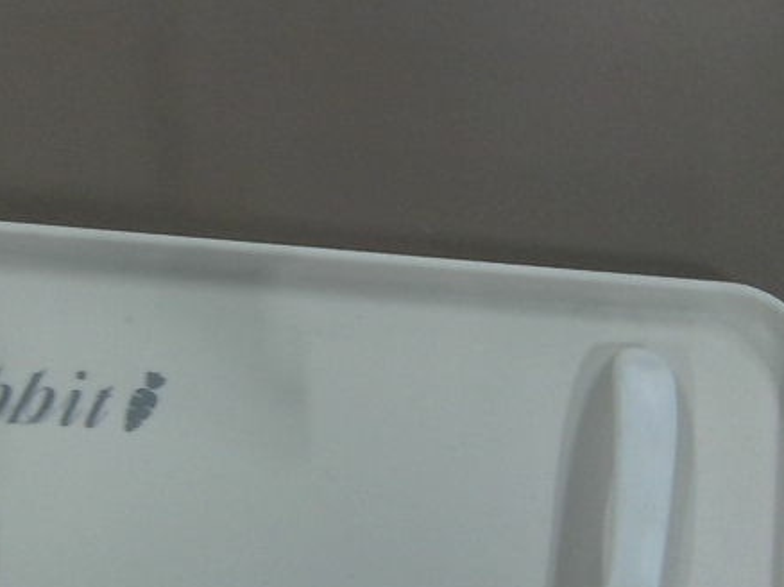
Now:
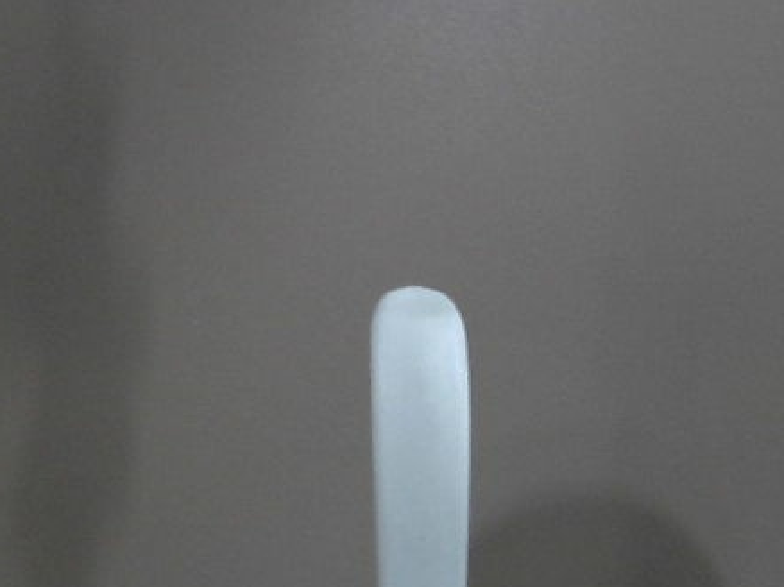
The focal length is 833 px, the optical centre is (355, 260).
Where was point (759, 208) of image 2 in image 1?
out of view
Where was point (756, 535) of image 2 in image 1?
out of view
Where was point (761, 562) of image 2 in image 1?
out of view
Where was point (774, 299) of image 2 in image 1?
out of view
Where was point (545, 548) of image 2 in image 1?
out of view
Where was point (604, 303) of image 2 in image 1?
out of view
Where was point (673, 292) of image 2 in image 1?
out of view
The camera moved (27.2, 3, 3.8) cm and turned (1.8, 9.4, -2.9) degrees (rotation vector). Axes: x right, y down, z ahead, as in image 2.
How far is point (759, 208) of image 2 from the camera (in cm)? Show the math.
Same point in image 1: out of view, so can't triangulate
Depth by eye ≈ 33.0 cm
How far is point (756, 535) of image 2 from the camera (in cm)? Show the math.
Same point in image 1: out of view, so can't triangulate
Depth by eye ≈ 31.8 cm
